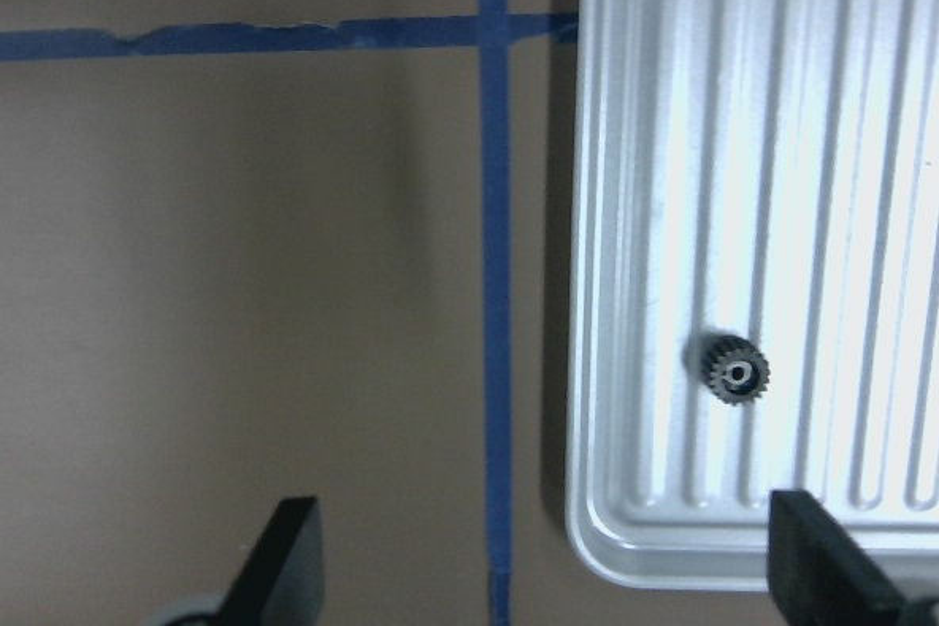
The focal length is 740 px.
To get the ribbed metal tray at (784, 189) out of the picture by the longest sideways route, do I slide it right or left?
A: right B: left
B
A card covers exactly one half of the image, left or right. Which half must it be if the part of the ribbed metal tray at (784, 189) is showing?
A: left B: right
A
